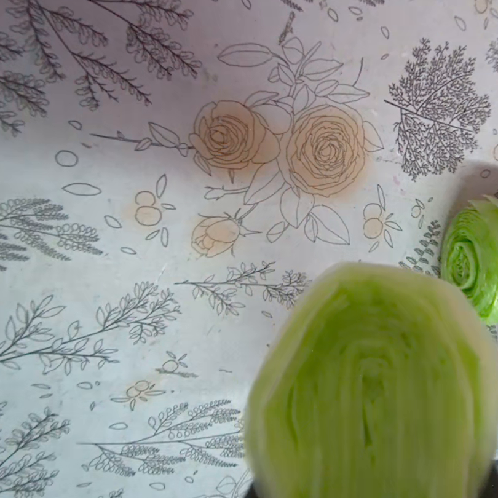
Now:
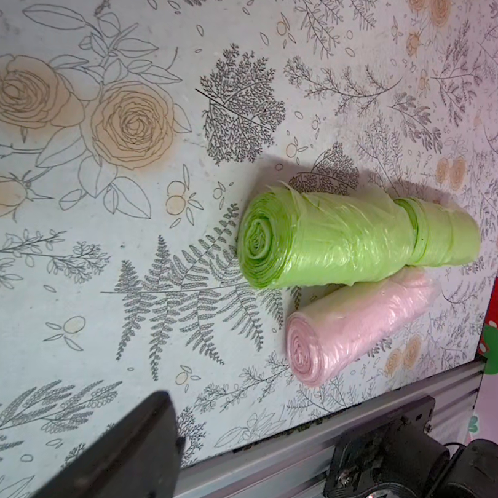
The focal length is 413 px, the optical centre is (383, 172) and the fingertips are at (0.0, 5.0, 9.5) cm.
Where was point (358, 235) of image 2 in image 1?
out of view
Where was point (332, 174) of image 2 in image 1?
out of view
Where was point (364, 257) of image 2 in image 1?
out of view
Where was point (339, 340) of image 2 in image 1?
out of view
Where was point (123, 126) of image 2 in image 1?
[315, 154]
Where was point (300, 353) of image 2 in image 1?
out of view
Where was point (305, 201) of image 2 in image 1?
out of view
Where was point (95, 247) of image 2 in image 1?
[301, 275]
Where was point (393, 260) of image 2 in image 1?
out of view
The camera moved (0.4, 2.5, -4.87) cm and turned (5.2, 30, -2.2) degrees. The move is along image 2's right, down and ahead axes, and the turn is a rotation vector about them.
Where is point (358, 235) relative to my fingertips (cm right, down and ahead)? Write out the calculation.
In image 1: out of view, so can't triangulate
Estimated depth ≈ 27.4 cm
Right of the camera ≈ -1.7 cm
Down from the camera ≈ 4.0 cm
Offset = (right, down, depth) − fingertips = (-1.7, 4.0, 27.4) − (0.0, 5.0, 9.5) = (-1.7, -1.0, 17.9) cm
Between the fingers? no
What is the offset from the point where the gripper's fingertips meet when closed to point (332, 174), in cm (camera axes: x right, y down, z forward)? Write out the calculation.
In image 1: out of view, so can't triangulate
Estimated depth ≈ 31.5 cm
Right of the camera = (x − centre x) × depth ÷ focal length = (332 − 383) × 31.5 ÷ 413 = -3.9 cm
Down from the camera = (y − centre y) × depth ÷ focal length = (174 − 172) × 31.5 ÷ 413 = 0.2 cm
Offset = (right, down, depth) − fingertips = (-3.9, 0.2, 31.5) − (0.0, 5.0, 9.5) = (-3.9, -4.8, 22.0) cm
Between the fingers? no
